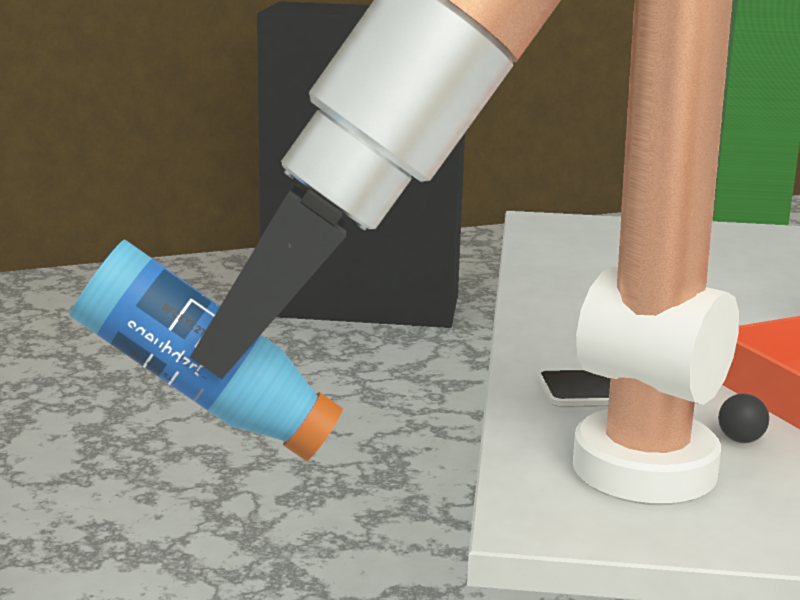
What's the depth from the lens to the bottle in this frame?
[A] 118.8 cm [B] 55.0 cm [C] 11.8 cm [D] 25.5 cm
[B]
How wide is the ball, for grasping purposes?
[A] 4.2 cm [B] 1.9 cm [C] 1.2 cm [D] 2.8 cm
[A]
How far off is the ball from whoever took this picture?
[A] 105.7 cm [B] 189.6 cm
[A]
